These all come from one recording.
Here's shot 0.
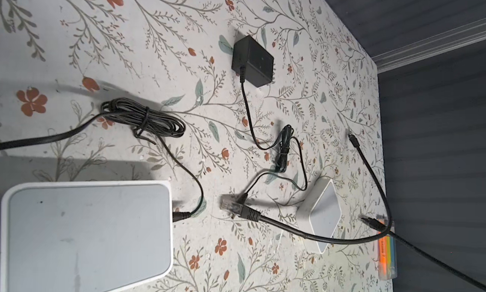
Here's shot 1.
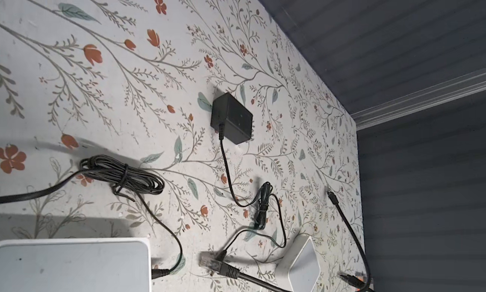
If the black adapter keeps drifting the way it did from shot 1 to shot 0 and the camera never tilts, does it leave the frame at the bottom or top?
top
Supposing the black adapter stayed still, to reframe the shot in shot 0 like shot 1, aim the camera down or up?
up
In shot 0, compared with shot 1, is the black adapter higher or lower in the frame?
higher
